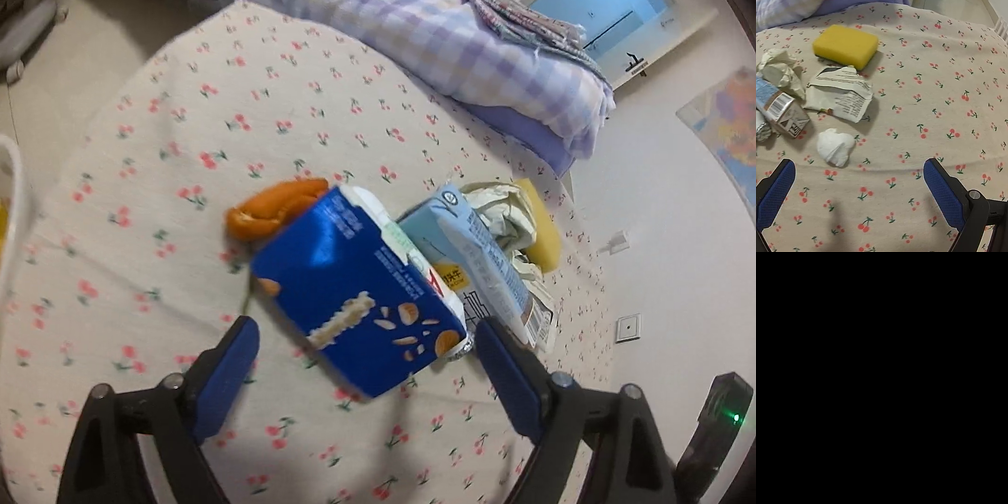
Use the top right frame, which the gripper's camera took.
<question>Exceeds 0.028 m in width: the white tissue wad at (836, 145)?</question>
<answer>Yes.</answer>
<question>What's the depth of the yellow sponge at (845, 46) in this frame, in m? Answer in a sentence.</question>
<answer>I'd say 0.221 m.</answer>
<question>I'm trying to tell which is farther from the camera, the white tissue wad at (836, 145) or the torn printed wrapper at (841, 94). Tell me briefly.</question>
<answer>The torn printed wrapper, I'd say.</answer>
